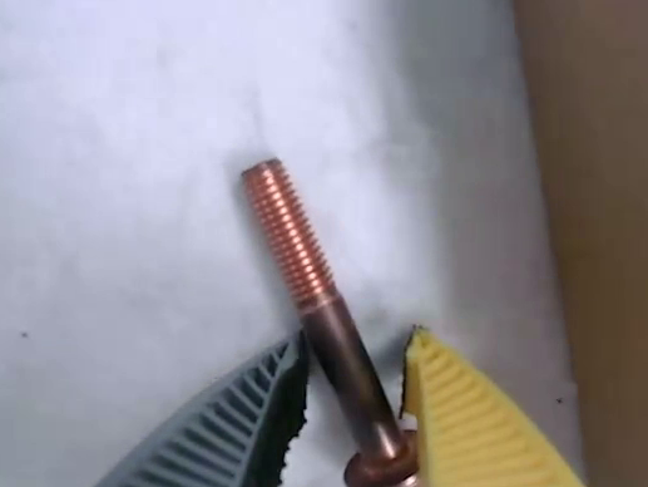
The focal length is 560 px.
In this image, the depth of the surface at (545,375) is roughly 12.4 cm.
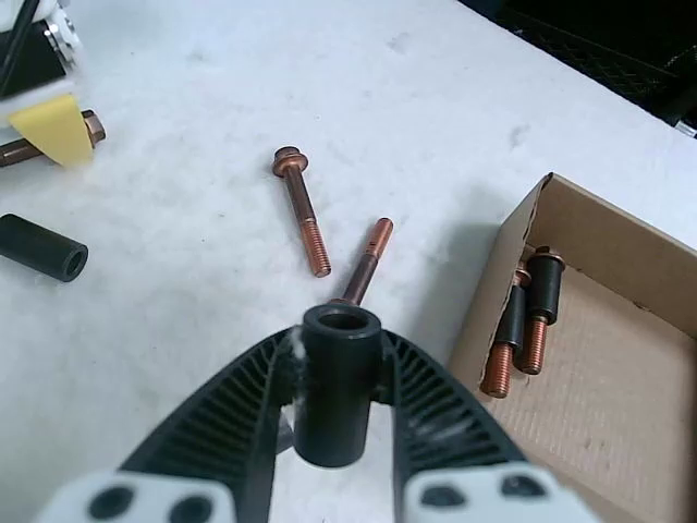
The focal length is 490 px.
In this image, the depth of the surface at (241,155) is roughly 27.7 cm.
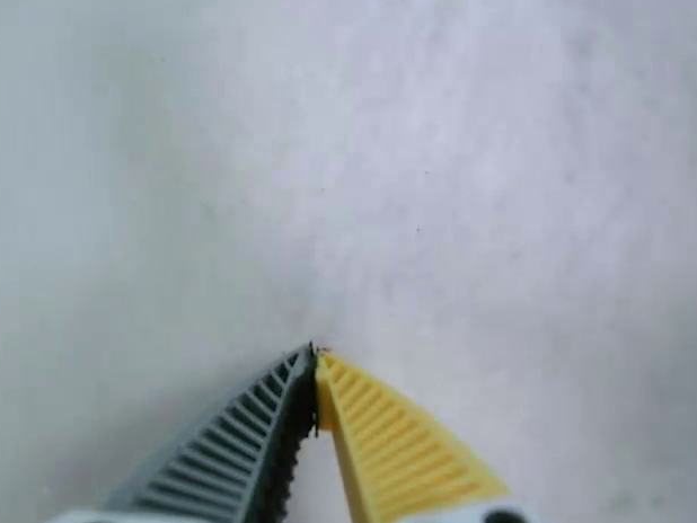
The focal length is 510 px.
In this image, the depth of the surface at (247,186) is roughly 15.6 cm.
